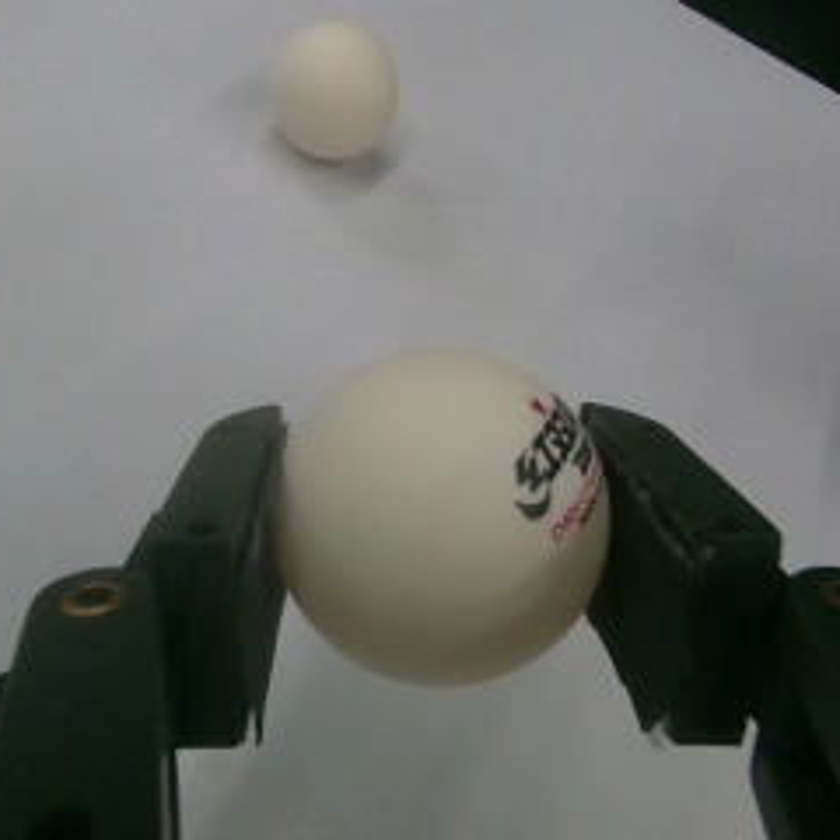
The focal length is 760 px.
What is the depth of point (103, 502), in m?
0.165
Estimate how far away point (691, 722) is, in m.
0.071
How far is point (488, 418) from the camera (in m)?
0.065
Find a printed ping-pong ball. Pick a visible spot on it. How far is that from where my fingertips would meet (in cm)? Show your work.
Where the fingertips would meet: pixel (426, 463), depth ≈ 11.2 cm
Printed ping-pong ball: pixel (442, 505), depth ≈ 6.2 cm
Forward = object depth - fingertip depth = 6.2 - 11.2 = -5.0 cm
Right of the fingertips ≈ -0.3 cm
Down from the fingertips ≈ 0.0 cm
Straight-line distance = √(forward² + right² + down²) = √((-5.0)² + (-0.3)² + 0.0²) = 5.0 cm
